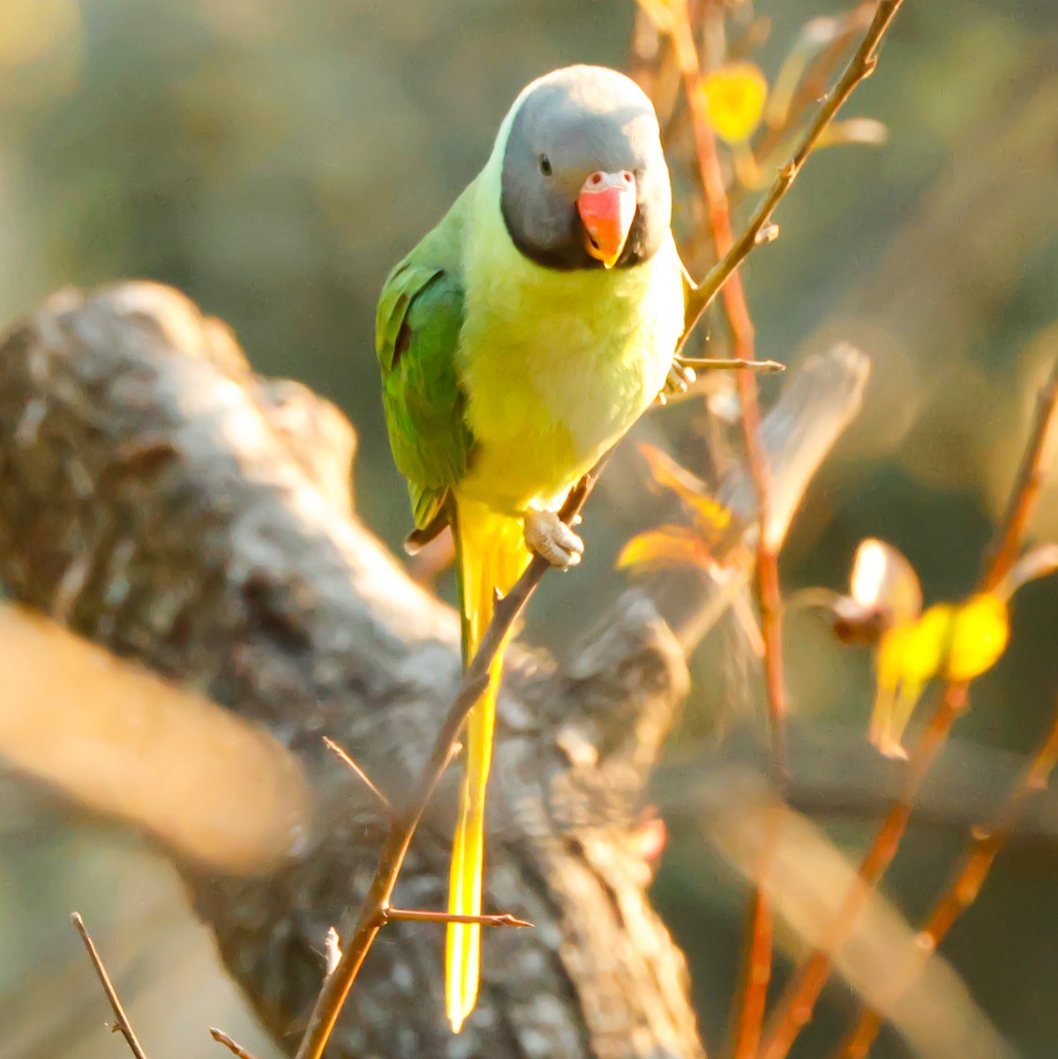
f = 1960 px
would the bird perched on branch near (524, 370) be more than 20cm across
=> no
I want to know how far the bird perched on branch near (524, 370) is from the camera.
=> 562mm
